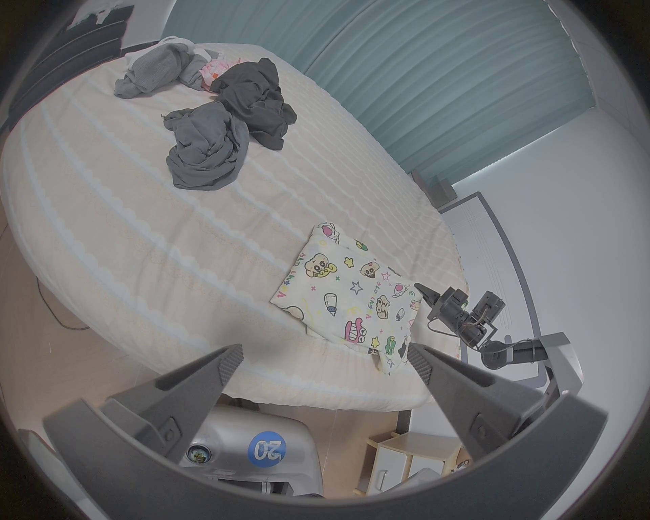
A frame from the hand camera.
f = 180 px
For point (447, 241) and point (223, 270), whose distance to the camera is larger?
Point (447, 241)

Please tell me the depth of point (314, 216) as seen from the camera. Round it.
About 14 inches

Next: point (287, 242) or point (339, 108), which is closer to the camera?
Point (287, 242)

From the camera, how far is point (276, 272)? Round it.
About 11 inches

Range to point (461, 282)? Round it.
About 30 inches

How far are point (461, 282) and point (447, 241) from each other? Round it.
About 10 inches

